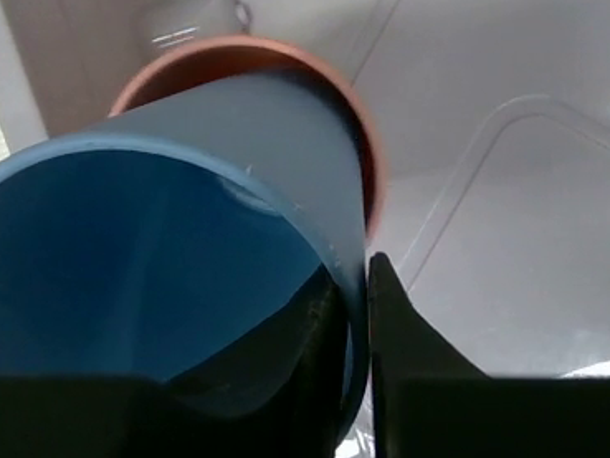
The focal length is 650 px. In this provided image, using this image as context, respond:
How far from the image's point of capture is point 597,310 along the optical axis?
13.05 inches

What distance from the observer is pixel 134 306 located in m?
0.179

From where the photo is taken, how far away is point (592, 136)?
0.314 meters

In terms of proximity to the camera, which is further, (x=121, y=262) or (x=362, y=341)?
(x=121, y=262)

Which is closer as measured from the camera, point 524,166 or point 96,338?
point 96,338

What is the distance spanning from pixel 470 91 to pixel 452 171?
4.1 centimetres

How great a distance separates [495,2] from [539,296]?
153mm

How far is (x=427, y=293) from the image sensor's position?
336mm

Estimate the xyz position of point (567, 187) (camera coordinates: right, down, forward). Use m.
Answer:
(0.135, -0.021, 0.320)

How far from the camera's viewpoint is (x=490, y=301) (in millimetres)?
334

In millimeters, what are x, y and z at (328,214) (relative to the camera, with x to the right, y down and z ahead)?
(5, -3, 128)

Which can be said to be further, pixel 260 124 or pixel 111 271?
pixel 111 271

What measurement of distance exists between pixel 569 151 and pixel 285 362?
27.4 centimetres

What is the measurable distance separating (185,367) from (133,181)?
5.2 centimetres

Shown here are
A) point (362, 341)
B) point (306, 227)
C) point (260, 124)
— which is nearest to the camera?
point (362, 341)

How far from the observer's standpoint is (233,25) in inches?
12.13

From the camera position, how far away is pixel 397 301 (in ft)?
0.362

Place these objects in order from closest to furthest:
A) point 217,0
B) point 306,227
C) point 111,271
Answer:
point 306,227
point 111,271
point 217,0

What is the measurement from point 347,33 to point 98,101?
12.3 centimetres

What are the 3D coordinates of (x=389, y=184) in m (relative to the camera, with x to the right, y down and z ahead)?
(0.043, -0.023, 0.326)

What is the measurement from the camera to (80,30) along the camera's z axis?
259 millimetres

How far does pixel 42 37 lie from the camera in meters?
0.233

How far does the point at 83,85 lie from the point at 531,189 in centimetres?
21.3
